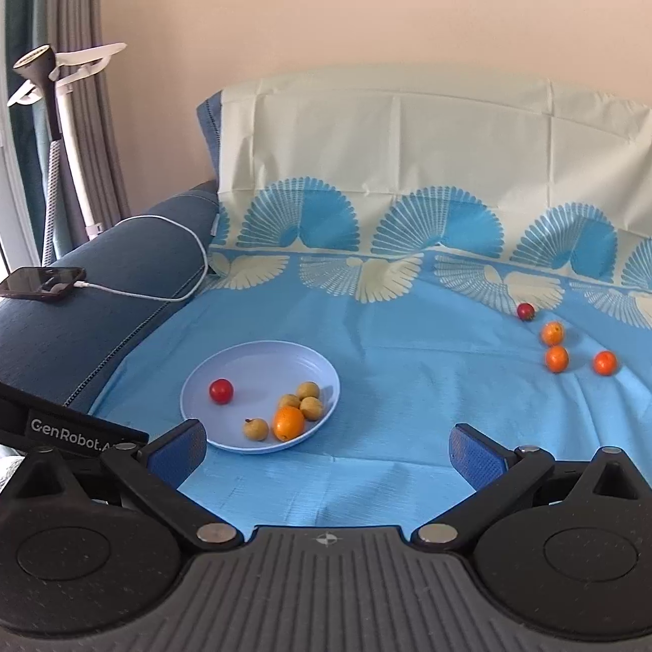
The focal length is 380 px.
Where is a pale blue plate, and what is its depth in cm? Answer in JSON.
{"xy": [252, 359], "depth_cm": 50.0}
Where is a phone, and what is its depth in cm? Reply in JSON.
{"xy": [41, 284], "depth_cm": 40.0}
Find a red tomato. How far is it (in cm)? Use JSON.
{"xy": [220, 390], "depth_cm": 43.4}
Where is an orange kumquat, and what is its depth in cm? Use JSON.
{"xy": [288, 422], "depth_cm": 38.4}
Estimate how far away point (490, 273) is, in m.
0.652
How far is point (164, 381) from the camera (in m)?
0.481
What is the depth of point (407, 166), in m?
0.662
